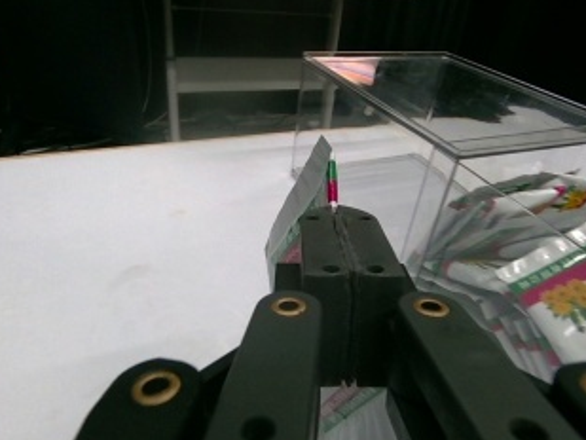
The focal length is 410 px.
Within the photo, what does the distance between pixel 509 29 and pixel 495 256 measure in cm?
144.4

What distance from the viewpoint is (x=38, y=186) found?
1.106 feet

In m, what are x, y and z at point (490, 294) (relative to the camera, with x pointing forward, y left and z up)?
(0.208, -0.100, -0.038)

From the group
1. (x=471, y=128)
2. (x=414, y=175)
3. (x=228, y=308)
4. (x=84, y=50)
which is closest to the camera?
(x=414, y=175)

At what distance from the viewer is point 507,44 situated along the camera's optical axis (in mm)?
1361

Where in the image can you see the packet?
(306, 192)

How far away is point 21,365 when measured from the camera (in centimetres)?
20.7

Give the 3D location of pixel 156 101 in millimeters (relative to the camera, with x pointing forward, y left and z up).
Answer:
(1778, 591, 513)

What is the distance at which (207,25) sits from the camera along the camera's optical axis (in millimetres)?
1687

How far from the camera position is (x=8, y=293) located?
0.796ft

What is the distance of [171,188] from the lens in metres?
0.352

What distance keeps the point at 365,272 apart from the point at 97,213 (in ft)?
0.938

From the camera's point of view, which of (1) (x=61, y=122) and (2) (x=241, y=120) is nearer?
(1) (x=61, y=122)

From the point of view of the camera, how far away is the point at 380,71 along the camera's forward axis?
1.140 ft

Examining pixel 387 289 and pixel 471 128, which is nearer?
pixel 387 289

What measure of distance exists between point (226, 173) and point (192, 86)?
142.9cm

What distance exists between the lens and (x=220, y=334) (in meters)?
0.234

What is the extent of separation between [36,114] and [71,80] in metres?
0.231
